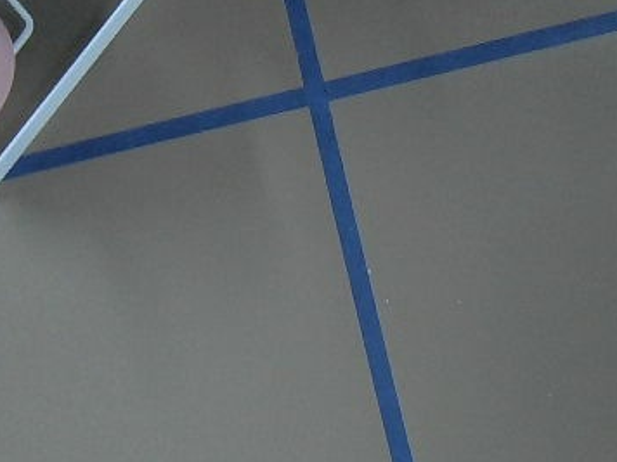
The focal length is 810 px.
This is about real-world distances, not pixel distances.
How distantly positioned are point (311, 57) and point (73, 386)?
0.199 metres

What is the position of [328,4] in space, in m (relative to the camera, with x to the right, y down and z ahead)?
(0.010, -0.111, 0.406)

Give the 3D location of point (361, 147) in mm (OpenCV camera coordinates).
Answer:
(26, -40, 399)

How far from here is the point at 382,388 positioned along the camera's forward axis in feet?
1.271

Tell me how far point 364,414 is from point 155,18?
220 mm

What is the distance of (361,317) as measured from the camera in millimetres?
391

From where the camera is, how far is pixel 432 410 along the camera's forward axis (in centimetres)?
38.5

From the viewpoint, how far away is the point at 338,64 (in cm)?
40.3

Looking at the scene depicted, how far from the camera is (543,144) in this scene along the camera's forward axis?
39.6cm

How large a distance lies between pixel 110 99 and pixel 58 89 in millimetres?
25

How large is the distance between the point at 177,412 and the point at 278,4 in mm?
207

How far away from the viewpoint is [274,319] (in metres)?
0.393

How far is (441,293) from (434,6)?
0.461 ft

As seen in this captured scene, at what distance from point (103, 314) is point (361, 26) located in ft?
0.622

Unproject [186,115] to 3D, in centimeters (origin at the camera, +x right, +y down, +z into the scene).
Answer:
(-6.0, -5.7, 40.4)

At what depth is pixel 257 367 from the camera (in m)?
0.391

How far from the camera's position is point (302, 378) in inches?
15.33

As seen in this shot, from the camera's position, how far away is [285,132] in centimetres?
40.2
